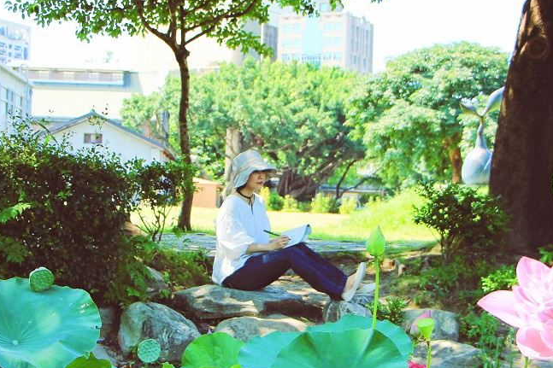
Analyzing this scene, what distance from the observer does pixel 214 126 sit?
3627cm

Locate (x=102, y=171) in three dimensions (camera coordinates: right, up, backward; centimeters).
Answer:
(-115, 9, -494)

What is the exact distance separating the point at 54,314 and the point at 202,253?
4881mm

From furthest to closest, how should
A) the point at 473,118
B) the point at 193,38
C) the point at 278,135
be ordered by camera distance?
the point at 278,135 → the point at 473,118 → the point at 193,38

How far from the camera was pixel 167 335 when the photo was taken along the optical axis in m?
4.75

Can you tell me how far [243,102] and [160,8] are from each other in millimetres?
23607

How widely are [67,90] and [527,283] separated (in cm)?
7598

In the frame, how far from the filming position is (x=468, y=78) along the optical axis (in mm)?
23089

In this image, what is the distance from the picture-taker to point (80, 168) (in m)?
4.84

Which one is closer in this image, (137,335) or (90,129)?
(137,335)

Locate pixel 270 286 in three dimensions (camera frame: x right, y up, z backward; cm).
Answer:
(-5, -83, -611)

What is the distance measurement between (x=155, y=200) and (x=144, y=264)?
54cm

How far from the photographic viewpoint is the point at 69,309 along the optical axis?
177 cm

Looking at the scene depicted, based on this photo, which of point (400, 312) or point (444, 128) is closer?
point (400, 312)

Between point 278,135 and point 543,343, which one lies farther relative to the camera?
point 278,135

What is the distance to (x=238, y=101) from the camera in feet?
115

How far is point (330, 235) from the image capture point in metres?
13.8

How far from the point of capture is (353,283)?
4979 millimetres

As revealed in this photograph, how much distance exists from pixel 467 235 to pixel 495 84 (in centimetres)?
1792

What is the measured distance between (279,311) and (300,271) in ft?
1.54

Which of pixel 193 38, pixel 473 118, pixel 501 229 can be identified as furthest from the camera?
pixel 473 118

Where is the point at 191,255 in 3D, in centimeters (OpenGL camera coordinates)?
(-72, -61, -634)

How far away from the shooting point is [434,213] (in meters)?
6.52
